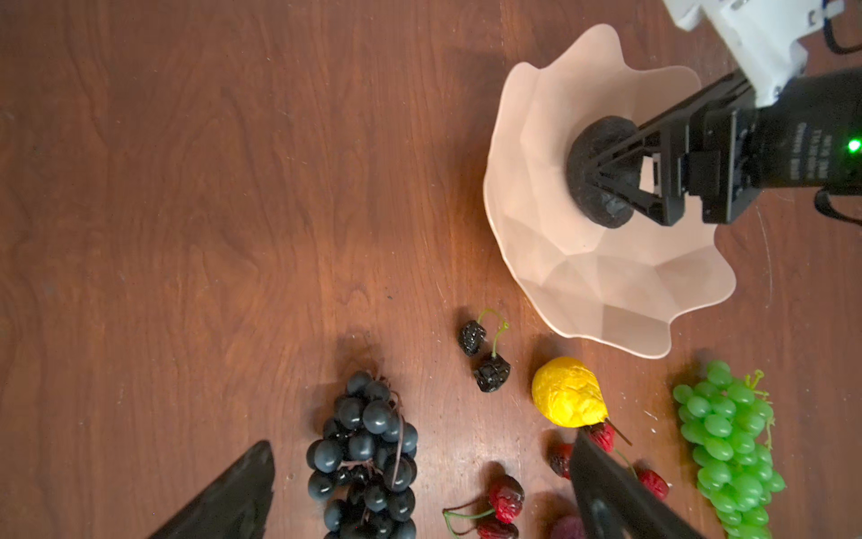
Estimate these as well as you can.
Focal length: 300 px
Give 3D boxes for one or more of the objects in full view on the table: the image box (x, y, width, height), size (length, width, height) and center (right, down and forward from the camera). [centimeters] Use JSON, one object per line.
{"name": "red berry", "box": [489, 475, 36, 49], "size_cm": [2.9, 2.1, 2.5], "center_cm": [6.3, 18.2, 25.8]}

